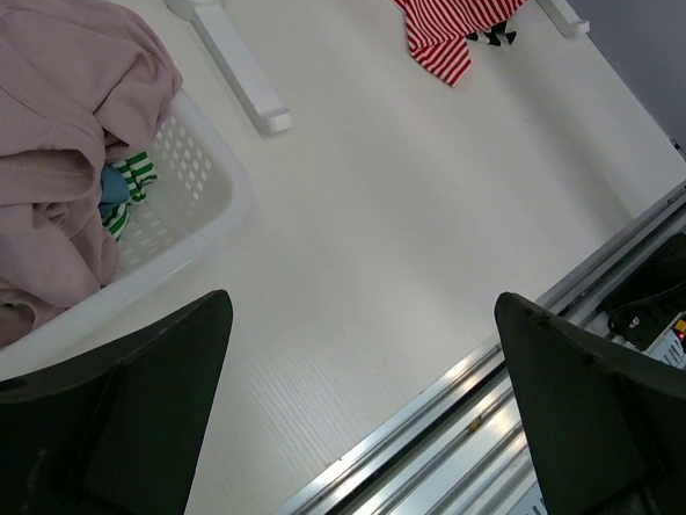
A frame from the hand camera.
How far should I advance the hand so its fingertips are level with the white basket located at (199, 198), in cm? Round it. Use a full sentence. Moving straight along its axis, the tool tip reaches the level of the white basket located at (199, 198) after 17 centimeters.
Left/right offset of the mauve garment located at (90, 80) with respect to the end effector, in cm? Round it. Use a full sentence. Compared with the fingertips, the mauve garment located at (90, 80) sits off to the side by 18 centimeters left.
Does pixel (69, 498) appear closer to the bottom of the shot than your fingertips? Yes.
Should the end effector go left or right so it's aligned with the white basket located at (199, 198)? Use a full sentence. Measured against the claw, the white basket located at (199, 198) lies left.
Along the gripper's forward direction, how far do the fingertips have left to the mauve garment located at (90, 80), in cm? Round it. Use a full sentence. Along where the gripper points, the separation between its tips and the mauve garment located at (90, 80) is 18 centimeters.
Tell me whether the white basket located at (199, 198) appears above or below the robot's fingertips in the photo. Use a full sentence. The white basket located at (199, 198) appears above the robot's fingertips in the photo.
